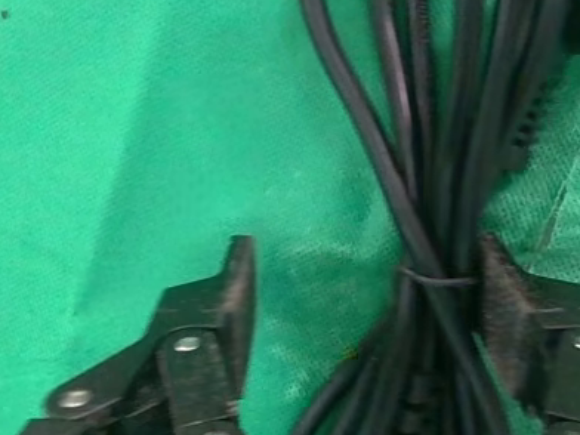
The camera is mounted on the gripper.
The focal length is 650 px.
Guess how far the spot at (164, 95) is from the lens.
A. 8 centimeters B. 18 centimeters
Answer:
B.
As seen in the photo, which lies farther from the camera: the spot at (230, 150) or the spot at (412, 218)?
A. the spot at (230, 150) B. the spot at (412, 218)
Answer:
A.
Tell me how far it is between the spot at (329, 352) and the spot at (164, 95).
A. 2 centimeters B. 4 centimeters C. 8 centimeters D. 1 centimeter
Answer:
C.
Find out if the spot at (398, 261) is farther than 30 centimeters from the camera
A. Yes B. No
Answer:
B.
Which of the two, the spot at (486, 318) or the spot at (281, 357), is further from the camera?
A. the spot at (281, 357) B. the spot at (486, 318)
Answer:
A.
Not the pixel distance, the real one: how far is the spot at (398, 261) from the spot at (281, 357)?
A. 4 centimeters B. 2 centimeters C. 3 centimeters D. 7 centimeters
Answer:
A.
